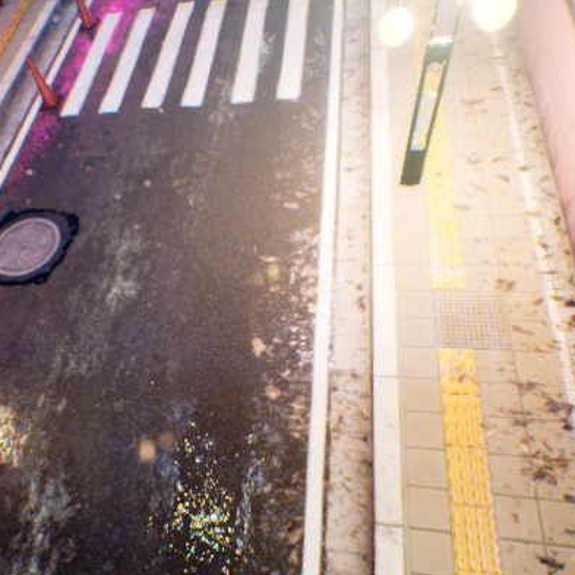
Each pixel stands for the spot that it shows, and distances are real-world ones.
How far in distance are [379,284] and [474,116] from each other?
295 cm

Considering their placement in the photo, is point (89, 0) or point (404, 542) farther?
point (89, 0)

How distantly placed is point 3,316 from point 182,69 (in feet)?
17.5

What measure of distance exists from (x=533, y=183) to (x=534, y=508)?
370 centimetres

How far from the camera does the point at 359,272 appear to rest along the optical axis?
18.7 feet

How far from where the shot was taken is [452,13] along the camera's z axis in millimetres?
8266

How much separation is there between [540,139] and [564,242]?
1.59 metres

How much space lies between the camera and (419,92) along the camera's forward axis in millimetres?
5223

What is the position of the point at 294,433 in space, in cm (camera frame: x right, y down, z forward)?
(5, 148, 459)

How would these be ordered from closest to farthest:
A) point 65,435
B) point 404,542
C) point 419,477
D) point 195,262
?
point 404,542 → point 419,477 → point 65,435 → point 195,262

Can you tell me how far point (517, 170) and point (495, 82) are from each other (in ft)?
5.52

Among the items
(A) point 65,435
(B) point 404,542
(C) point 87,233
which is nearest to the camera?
(B) point 404,542

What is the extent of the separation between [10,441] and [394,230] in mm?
4967

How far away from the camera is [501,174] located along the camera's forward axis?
6189 mm

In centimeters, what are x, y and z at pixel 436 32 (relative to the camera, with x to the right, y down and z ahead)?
(213, -372, 801)

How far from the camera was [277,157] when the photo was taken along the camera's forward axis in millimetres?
7006

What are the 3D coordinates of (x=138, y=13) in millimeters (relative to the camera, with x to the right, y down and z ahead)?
(-3068, -5387, 9810)

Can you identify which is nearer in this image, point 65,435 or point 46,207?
point 65,435

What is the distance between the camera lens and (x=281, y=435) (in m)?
4.59

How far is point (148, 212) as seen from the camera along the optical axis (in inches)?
258

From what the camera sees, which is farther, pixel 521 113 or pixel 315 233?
pixel 521 113

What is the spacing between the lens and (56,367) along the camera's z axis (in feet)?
16.9

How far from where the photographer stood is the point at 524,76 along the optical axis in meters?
7.15
